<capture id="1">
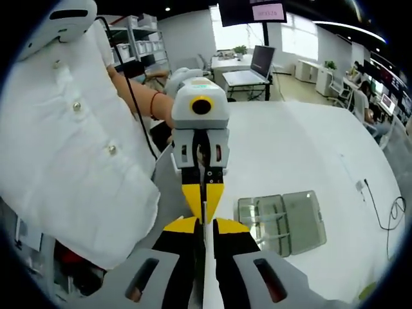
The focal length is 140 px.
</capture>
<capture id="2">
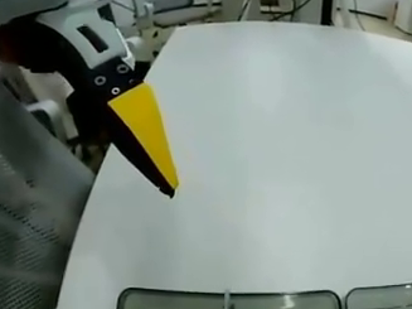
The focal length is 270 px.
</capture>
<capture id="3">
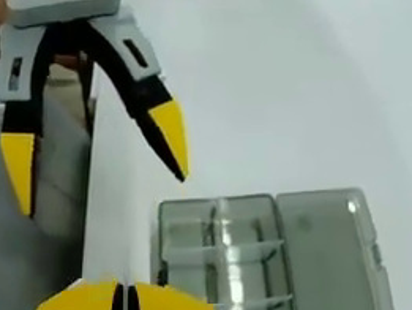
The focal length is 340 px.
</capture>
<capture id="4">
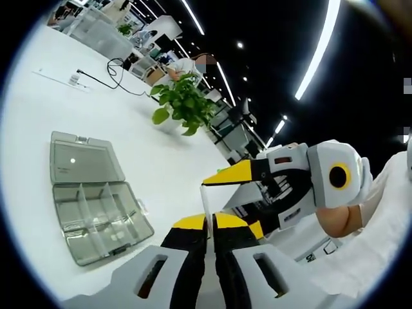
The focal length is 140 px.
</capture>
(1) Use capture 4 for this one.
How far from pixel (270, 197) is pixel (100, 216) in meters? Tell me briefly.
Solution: The direct distance between pixel (100, 216) and pixel (270, 197) works out to 3.555 meters.
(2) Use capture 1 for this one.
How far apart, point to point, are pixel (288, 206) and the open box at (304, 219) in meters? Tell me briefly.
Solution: The actual distance between pixel (288, 206) and the open box at (304, 219) is close to 0.063 meters.
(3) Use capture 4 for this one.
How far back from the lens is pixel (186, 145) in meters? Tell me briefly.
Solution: Looking through the camera, pixel (186, 145) is about 0.860 meters away.
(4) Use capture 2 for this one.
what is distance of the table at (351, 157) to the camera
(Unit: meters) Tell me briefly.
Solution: In camera coordinates, the table at (351, 157) has a depth of 0.238 meters.
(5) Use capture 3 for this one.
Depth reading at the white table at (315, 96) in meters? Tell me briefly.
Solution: The white table at (315, 96) is at a depth of 0.495 meters.
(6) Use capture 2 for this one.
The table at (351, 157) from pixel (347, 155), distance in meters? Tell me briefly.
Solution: The distance of the table at (351, 157) from pixel (347, 155) is about 0.004 meters.
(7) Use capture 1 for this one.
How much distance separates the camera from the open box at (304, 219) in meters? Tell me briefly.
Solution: In camera coordinates, the open box at (304, 219) has a depth of 0.258 meters.
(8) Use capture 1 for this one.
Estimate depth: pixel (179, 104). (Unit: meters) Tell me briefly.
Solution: Pixel (179, 104) is at a depth of 0.154 meters.
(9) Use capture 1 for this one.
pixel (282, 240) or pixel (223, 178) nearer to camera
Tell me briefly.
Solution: Depth-wise, of pixel (282, 240) and pixel (223, 178), the nearer is pixel (282, 240).
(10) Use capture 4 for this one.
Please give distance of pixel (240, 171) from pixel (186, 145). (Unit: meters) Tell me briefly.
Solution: The Euclidean distance from pixel (240, 171) to pixel (186, 145) measures 0.757 meters.
